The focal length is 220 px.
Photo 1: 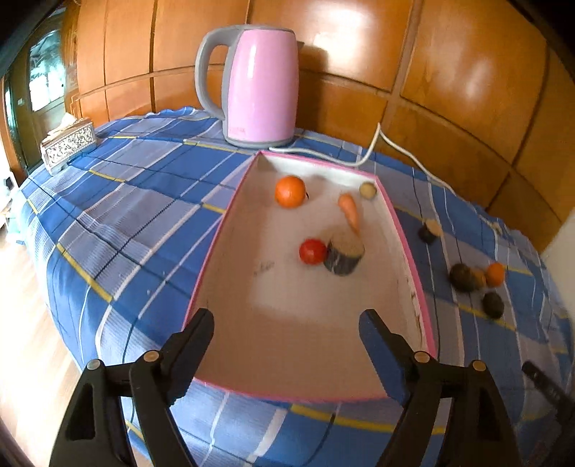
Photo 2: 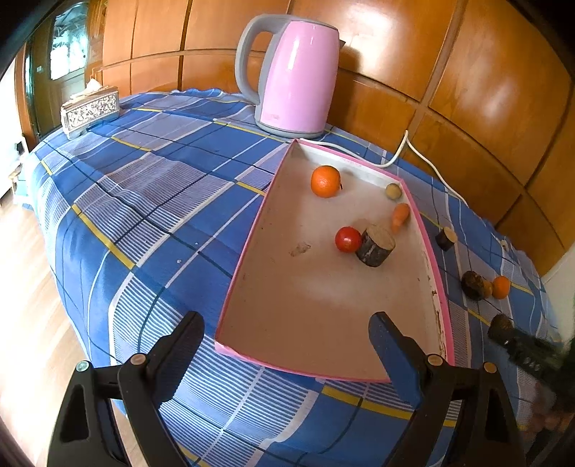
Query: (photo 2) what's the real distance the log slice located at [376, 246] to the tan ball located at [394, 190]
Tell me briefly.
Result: They're about 16 cm apart.
